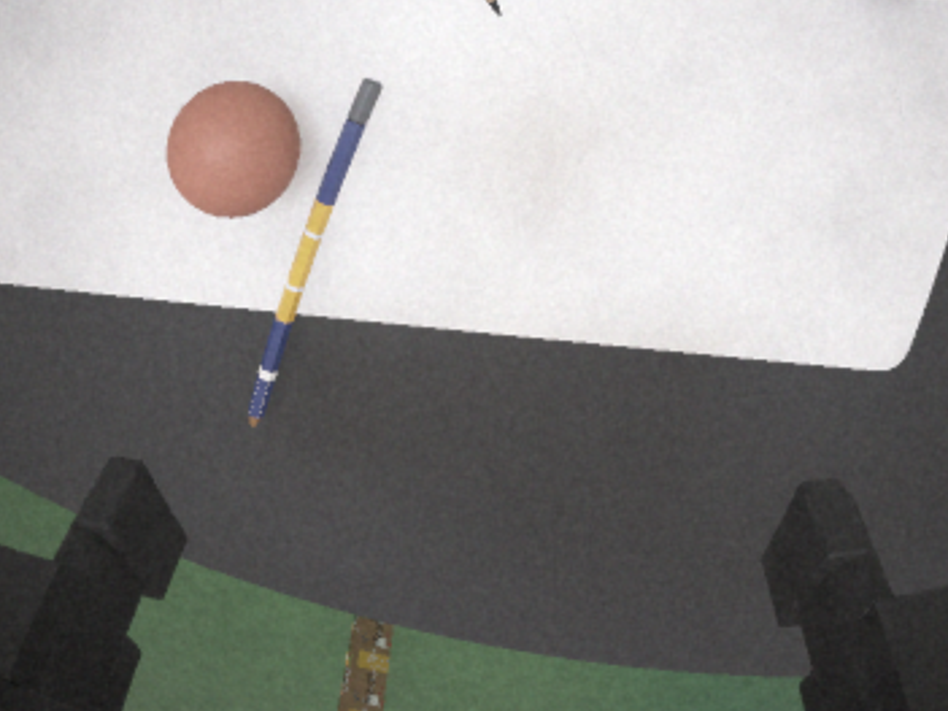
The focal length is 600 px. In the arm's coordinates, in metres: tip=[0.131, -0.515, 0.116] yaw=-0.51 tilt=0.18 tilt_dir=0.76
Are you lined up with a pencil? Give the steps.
Pencil: at (311, 241)
Where the gripper would land: (475, 265)
Offset right in the image ≈ -0.055 m
Offset up in the image ≈ 0.013 m
Image right, in the arm's axes = (cos(yaw), sin(yaw)) = (cos(-0.51), sin(-0.51)) = (0.873, -0.488)
Image up, in the arm's axes = (-sin(yaw), cos(yaw)) = (0.488, 0.873)
Move = offset right * image right + offset up * image up = -0.055 * (0.873, -0.488) + 0.013 * (0.488, 0.873) = (-0.042, 0.038) m
Goal = tip + move = (0.131, -0.515) + (-0.042, 0.038) = (0.089, -0.477) m
Length of the move = sqrt((-0.042)^2 + 0.038^2) = 0.057 m
Lined up (within 0.02 m)? 0.057 >= 0.02, so no
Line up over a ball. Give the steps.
Ball: at (233, 150)
Where the gripper would land: (475, 265)
Offset right in the image ≈ -0.065 m
Offset up in the image ≈ 0.051 m
Image right, in the arm's axes = (cos(yaw), sin(yaw)) = (cos(-0.51), sin(-0.51)) = (0.873, -0.488)
Image up, in the arm's axes = (-sin(yaw), cos(yaw)) = (0.488, 0.873)
Move = offset right * image right + offset up * image up = -0.065 * (0.873, -0.488) + 0.051 * (0.488, 0.873) = (-0.032, 0.076) m
Goal = tip + move = (0.131, -0.515) + (-0.032, 0.076) = (0.099, -0.439) m
Length of the move = sqrt((-0.032)^2 + 0.076^2) = 0.082 m
Lined up already (within 0.02 m)? 0.082 >= 0.02, so no
